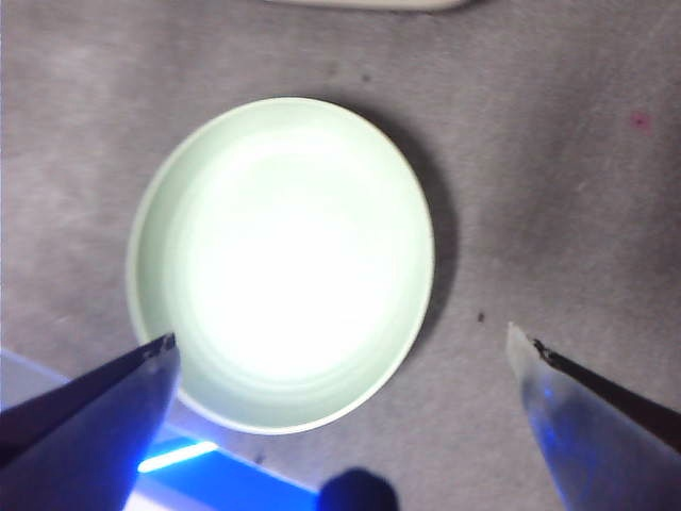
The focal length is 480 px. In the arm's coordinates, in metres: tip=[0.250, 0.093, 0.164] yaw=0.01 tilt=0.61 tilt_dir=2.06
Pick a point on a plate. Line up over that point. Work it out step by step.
Plate: at (160, 202)
Spot straight below the gripper: (426, 340)
Gap right in the picture ≈ -0.169 m
Gap up in the picture ≈ 0.087 m
Picture right, in the arm's axes = (cos(yaw), sin(yaw)) = (cos(0.01), sin(0.01)) = (1.000, 0.010)
Picture up, in the arm's axes = (-sin(yaw), cos(yaw)) = (-0.010, 1.000)
Move = gap right · picture right + gap up · picture up = -0.169 · (1.000, 0.010) + 0.087 · (-0.010, 1.000) = (-0.170, 0.085) m
Goal = tip + move = (0.250, 0.093) + (-0.170, 0.085) = (0.080, 0.178) m
Distance to move = √((-0.170)² + 0.085²) = 0.190 m
Lined up to begin with (within 0.02 m)? 0.190 ≥ 0.02, so no
